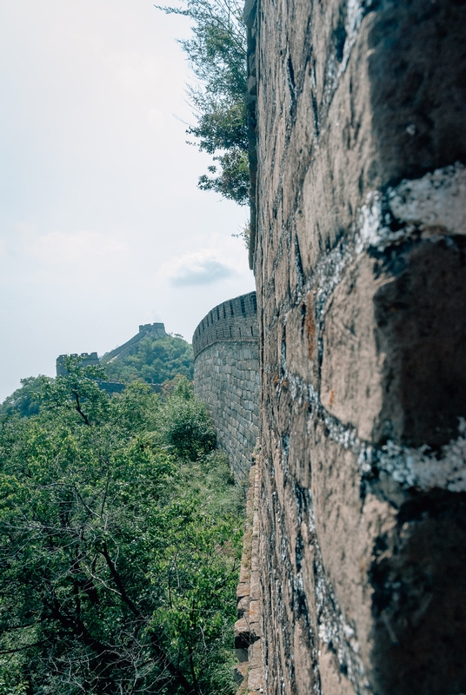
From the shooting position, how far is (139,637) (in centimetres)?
486

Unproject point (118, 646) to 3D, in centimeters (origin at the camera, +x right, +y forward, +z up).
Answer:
(-137, 487, -360)

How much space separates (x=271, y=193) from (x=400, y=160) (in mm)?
1090

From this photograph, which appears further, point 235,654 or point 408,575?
point 235,654

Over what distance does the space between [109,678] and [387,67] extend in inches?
257

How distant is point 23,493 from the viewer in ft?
18.5

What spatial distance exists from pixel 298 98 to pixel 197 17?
1025 centimetres

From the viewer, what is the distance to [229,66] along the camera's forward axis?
8.47 m

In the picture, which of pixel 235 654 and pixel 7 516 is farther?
pixel 7 516

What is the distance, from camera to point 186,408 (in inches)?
477

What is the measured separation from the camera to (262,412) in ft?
8.47

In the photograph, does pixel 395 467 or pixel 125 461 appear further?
pixel 125 461

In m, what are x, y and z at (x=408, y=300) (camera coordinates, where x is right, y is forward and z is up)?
(0.14, 0.33, 0.04)

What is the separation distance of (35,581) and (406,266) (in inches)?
265

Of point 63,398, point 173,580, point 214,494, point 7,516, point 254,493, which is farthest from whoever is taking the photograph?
point 63,398

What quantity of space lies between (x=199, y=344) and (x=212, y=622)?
393 inches

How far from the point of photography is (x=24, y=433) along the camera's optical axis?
9305mm

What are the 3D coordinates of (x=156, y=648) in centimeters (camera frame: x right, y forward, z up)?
(-92, 486, -362)

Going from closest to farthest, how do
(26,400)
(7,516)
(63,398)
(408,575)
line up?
(408,575) < (7,516) < (63,398) < (26,400)

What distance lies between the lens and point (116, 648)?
492 cm

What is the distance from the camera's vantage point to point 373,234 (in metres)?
0.38

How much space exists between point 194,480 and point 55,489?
4.23 meters

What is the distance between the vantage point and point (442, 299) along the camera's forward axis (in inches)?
12.8
